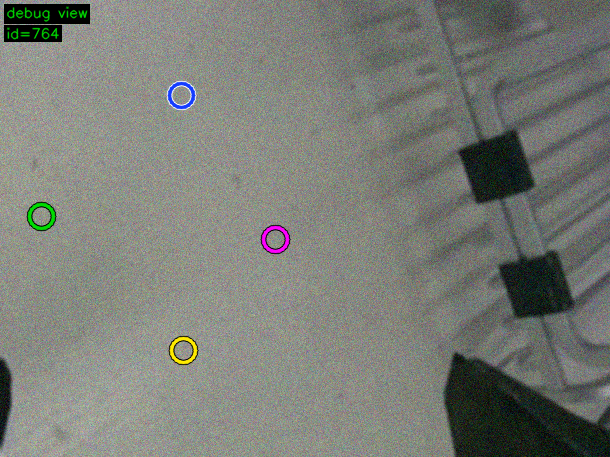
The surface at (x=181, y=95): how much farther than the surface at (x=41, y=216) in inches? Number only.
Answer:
2.3
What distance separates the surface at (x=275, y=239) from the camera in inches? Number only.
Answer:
14.6
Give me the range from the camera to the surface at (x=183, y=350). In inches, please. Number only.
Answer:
12.7
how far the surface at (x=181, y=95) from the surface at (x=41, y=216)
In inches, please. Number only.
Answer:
3.7
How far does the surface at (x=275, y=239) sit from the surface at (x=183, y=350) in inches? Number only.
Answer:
3.1
